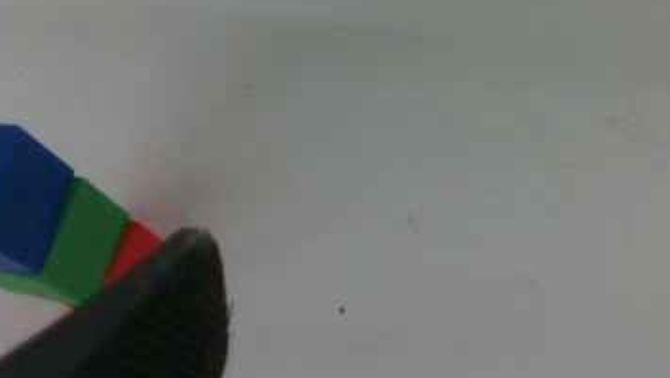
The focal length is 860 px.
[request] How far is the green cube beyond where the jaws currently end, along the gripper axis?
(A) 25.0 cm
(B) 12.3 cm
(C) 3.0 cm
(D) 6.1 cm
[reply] A
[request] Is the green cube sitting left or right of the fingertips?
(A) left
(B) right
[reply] A
